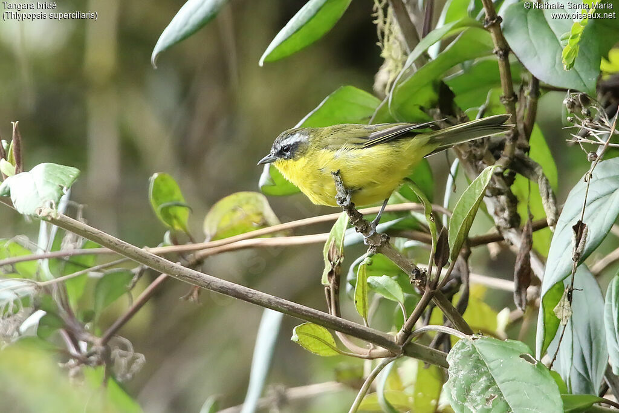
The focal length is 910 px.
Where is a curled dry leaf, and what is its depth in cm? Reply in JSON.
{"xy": [523, 266], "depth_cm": 45.4}
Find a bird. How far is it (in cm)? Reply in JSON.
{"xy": [366, 155], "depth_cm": 54.6}
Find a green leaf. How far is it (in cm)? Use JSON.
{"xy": [535, 196], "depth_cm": 52.6}
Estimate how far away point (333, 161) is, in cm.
56.4
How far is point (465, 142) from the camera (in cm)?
48.8
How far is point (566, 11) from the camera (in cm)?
44.6
